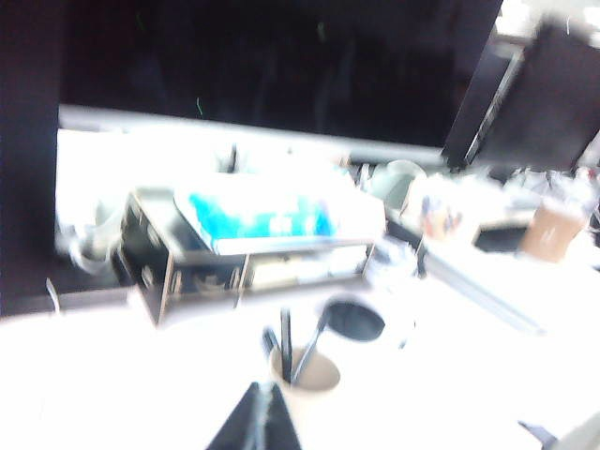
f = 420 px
1. What distance is the spot at pixel (360, 15) from the camera at?
I'd estimate 55.9 centimeters.
2. What distance is the spot at pixel (533, 181) from the camera at?
I'd estimate 117.4 centimeters.
3. What distance is the spot at pixel (561, 228) from the camera at?
I'd estimate 90.0 centimeters.
